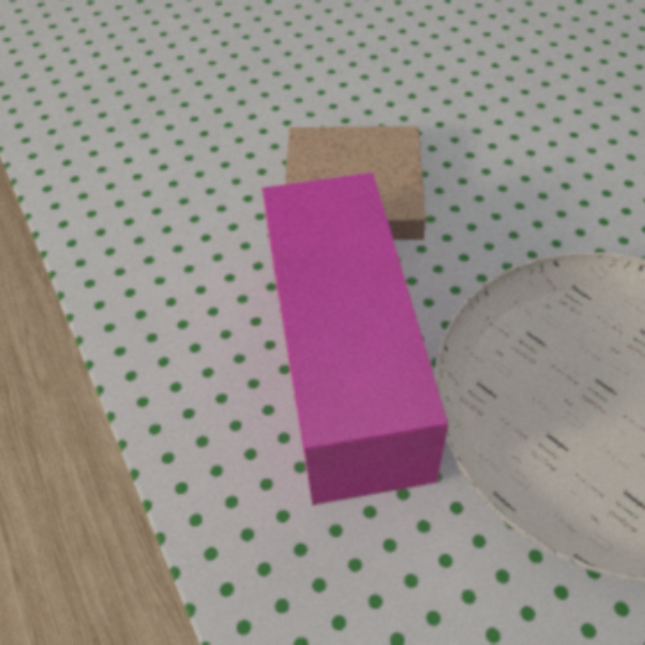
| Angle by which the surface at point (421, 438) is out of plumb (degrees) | 1 |
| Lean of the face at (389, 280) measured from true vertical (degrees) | 90 |
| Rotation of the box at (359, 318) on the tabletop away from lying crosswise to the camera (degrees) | 81 |
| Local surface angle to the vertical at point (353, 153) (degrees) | 90 |
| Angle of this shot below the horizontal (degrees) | 54 |
